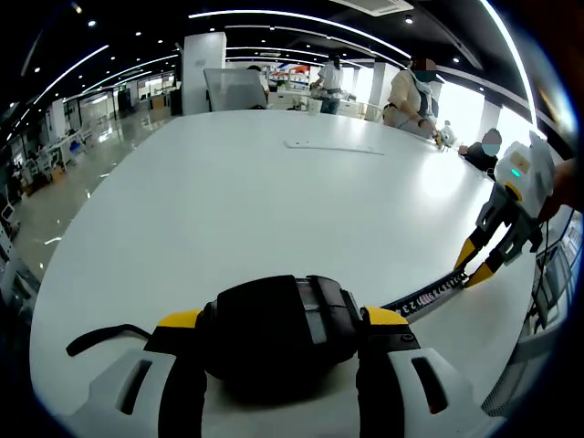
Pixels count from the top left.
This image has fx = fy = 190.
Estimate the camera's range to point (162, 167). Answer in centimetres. About 33.3 centimetres from the camera.
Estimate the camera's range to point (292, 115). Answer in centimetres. About 82.3 centimetres from the camera.
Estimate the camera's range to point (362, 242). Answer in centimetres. About 22.5 centimetres from the camera.
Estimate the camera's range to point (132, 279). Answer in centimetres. About 14.6 centimetres from the camera.
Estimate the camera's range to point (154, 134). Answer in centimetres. About 55.0 centimetres from the camera.
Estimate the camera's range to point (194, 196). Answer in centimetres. About 26.1 centimetres from the camera.
